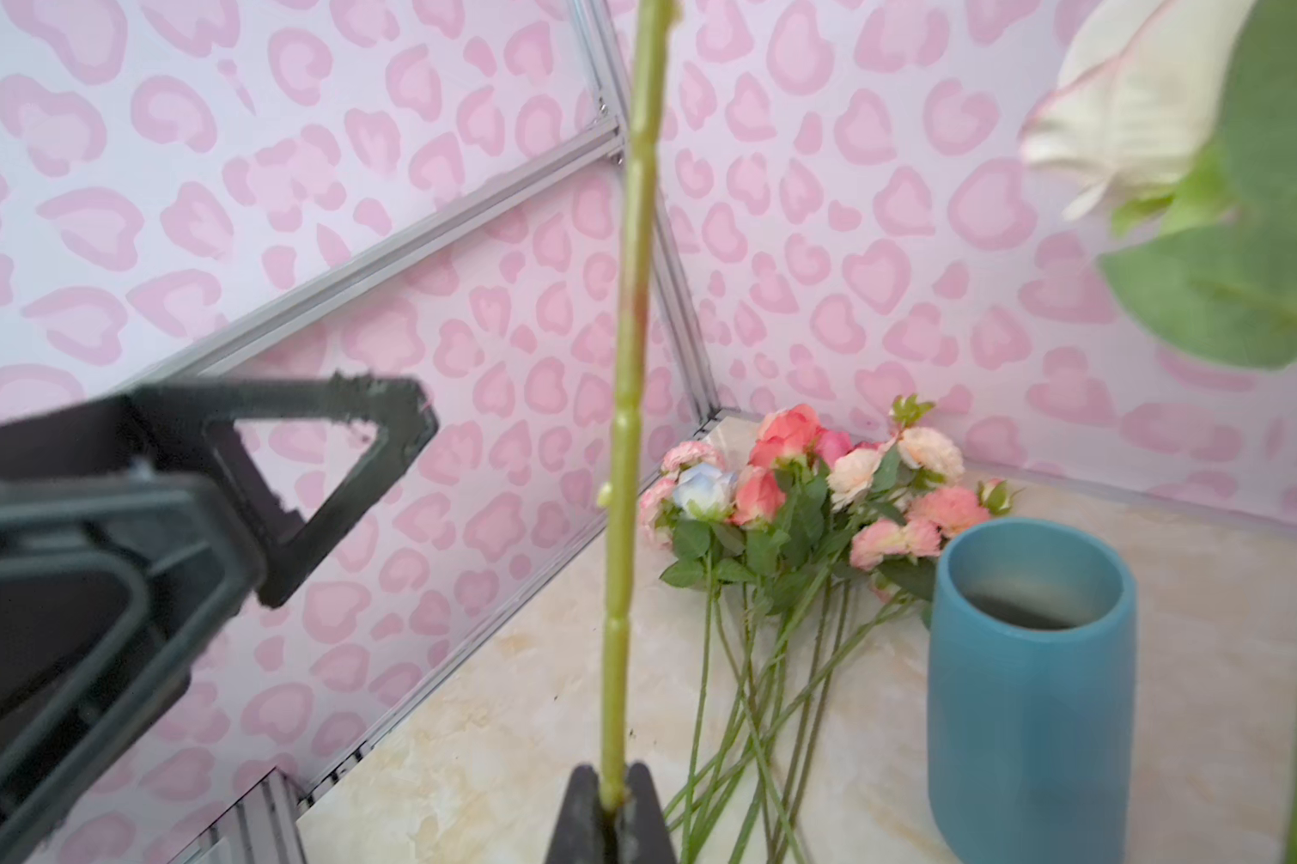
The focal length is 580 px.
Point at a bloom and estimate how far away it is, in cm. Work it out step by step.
Location: (928, 447)
Opposite edges: (899, 439), (962, 462)
Size in pixels = √((962 - 899)² + (462 - 439)²) = 67 px
Actual size ≈ 6.0 cm
Distance from the camera = focal length · actual size / size in pixels = 580 · 6.0 / 67 = 51.9 cm
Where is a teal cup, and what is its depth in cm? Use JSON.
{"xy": [1031, 705], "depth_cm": 25.1}
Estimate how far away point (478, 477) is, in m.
0.736
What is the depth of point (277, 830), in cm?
58.7
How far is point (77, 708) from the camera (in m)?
0.079
